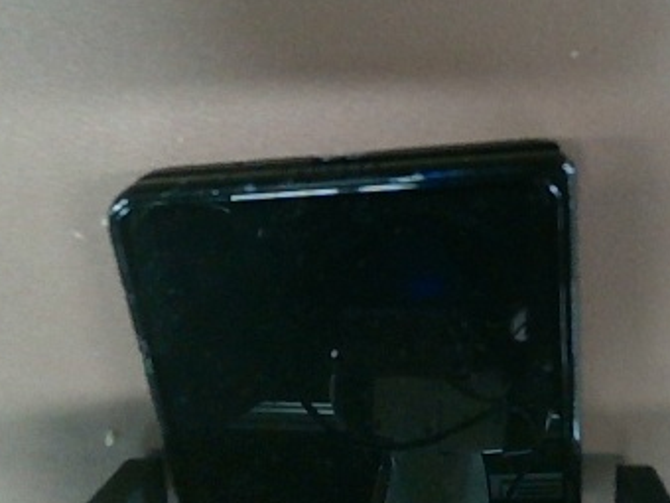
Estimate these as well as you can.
[request] The spot at (456,395) is how far from the camera in cm? Digits only.
[reply] 12.6
[request] Say how far the black phone seen at (355,379) is from the spot at (154,135). (in cm) Digits only.
[reply] 5.0
[request] For this image, determine the depth of the black phone seen at (355,379). (in cm) Digits only.
[reply] 12.7
